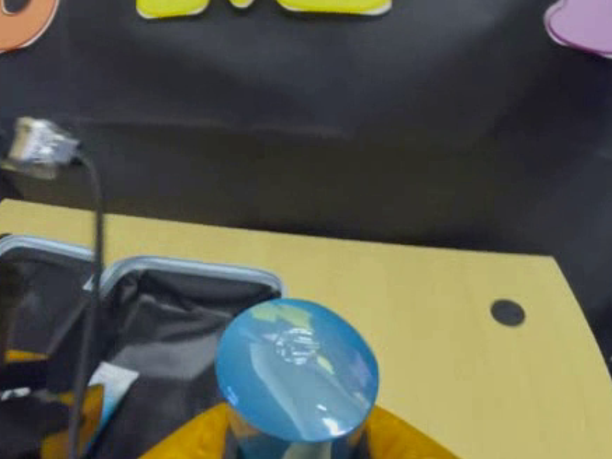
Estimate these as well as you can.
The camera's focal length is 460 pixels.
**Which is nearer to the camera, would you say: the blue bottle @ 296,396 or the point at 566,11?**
blue bottle @ 296,396

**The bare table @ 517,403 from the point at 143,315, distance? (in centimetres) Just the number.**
45.8

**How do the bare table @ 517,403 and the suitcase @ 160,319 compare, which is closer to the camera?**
bare table

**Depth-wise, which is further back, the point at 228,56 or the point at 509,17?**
point at 228,56

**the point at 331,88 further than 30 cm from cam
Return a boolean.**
true

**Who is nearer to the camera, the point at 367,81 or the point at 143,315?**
point at 143,315

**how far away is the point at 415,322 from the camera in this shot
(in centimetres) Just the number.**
56.2

